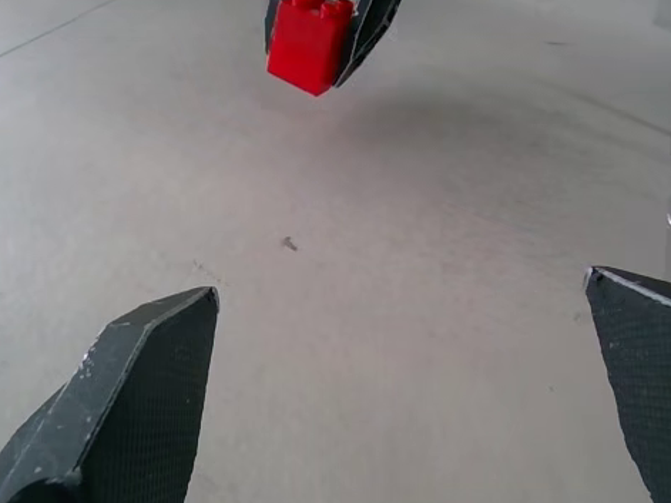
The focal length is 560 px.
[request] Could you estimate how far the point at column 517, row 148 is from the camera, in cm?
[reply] roughly 29.6 centimeters
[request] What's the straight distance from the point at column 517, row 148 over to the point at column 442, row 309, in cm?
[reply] roughly 12.6 centimeters
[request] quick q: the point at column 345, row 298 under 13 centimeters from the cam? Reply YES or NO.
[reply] NO
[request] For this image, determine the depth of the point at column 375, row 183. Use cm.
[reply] roughly 26.3 centimeters
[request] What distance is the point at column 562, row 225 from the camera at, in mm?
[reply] roughly 255 millimeters
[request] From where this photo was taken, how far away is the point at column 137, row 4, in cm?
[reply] roughly 36.7 centimeters
